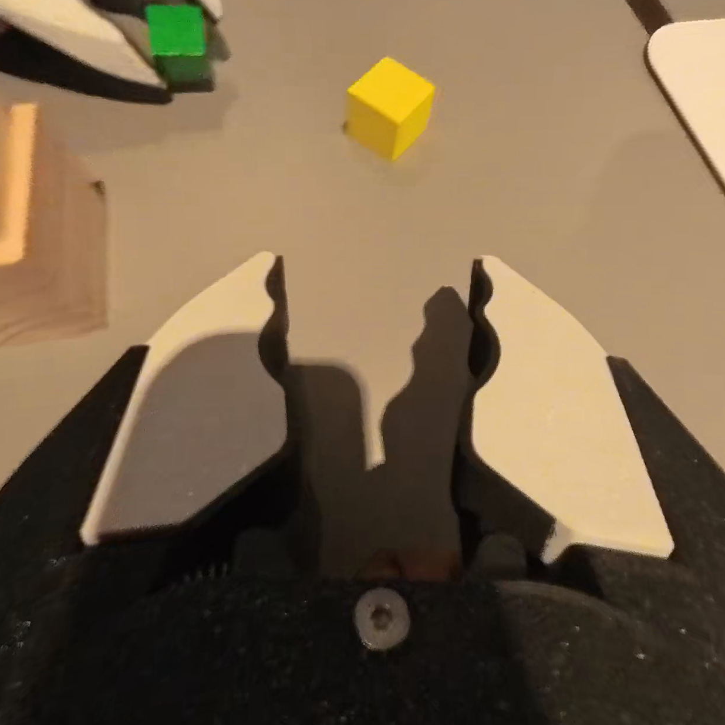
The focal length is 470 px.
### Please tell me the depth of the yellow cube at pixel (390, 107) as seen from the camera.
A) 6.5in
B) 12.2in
A

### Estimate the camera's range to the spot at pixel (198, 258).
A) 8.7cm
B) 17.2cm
B

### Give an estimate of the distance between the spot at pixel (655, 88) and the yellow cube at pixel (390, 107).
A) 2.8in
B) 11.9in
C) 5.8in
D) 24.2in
C

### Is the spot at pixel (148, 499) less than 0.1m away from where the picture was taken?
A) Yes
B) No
A

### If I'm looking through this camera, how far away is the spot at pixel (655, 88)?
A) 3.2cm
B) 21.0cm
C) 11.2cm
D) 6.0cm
B

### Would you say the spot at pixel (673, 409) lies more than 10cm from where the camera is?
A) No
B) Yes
B

